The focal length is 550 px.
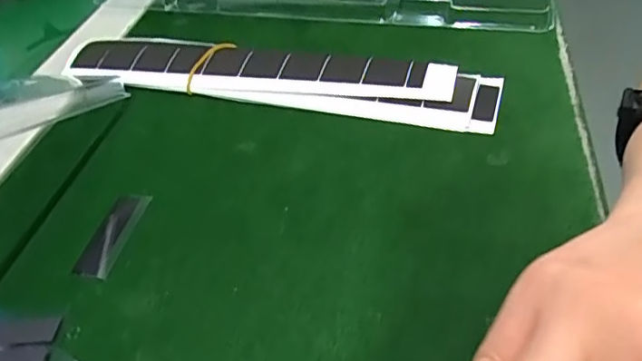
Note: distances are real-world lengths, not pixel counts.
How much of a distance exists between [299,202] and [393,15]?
0.624 feet

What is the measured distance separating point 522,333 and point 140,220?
0.596ft

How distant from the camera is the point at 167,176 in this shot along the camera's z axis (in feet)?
0.935

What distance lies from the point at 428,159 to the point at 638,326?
0.155 metres

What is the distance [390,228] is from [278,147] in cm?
8.3

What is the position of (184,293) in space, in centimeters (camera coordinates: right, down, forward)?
(-5.6, 4.7, 22.9)

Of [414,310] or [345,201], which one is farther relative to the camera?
[345,201]

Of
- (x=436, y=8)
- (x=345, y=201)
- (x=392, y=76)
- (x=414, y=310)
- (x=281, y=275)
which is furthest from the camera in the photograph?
(x=436, y=8)

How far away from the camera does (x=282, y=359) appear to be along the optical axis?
0.202 metres

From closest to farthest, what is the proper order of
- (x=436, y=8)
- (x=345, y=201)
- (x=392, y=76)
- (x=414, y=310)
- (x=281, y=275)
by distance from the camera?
(x=414, y=310)
(x=281, y=275)
(x=345, y=201)
(x=392, y=76)
(x=436, y=8)

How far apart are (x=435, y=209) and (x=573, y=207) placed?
61 mm

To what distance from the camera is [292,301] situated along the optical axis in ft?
0.724

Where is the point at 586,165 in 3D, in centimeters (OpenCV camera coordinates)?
(12.5, -0.7, 26.1)

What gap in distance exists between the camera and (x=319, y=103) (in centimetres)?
31.5

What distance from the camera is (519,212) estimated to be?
0.246 m

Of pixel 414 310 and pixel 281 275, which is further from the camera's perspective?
pixel 281 275

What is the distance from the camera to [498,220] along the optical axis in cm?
24.4

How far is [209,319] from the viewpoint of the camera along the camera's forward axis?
218mm

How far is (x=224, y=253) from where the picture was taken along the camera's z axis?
0.798 feet

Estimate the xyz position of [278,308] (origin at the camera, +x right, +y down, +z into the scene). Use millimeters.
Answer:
(-17, 51, 219)

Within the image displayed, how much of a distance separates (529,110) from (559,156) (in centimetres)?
4.1

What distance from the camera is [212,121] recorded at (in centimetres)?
31.9
